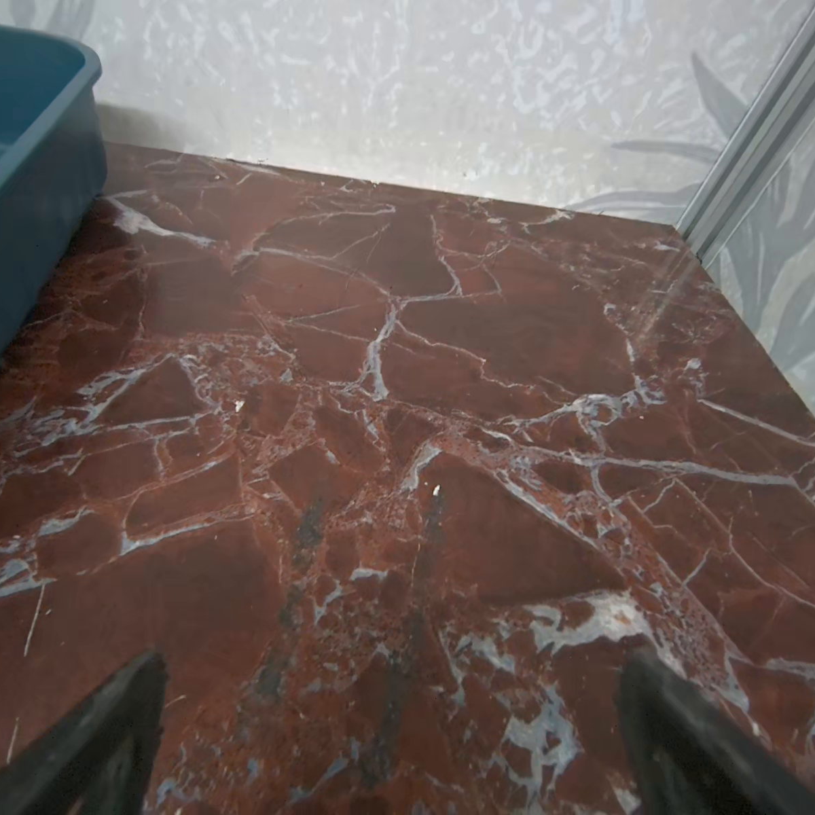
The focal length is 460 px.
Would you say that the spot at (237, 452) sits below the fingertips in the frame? no
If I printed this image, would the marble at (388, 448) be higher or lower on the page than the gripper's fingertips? higher
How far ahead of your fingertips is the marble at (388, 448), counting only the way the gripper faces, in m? 0.127 meters
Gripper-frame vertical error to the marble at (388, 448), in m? 0.026 meters down
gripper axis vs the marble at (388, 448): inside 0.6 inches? no
